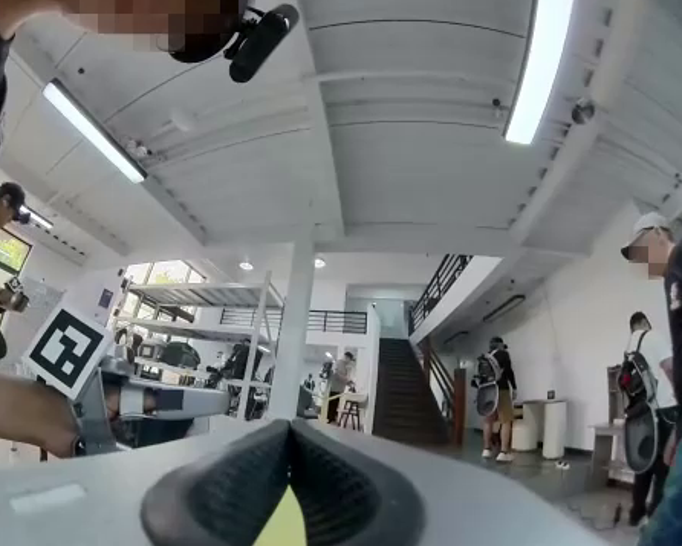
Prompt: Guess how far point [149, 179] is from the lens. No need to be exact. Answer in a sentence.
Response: The scene depth at point [149, 179] is 2.1 m.

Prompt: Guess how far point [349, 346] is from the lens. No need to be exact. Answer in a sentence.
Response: The scene depth at point [349, 346] is 7.6 m.

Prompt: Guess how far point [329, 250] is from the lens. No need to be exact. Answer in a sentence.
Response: The scene depth at point [329, 250] is 2.9 m.

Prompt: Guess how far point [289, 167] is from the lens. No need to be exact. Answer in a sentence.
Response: The scene depth at point [289, 167] is 2.2 m.

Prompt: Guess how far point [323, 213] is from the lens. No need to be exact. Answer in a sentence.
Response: The scene depth at point [323, 213] is 2.8 m.

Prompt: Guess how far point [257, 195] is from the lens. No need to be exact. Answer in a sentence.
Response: The scene depth at point [257, 195] is 2.6 m.

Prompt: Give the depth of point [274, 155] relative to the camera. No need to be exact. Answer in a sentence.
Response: The distance from the camera to point [274, 155] comes out to 2.1 m.

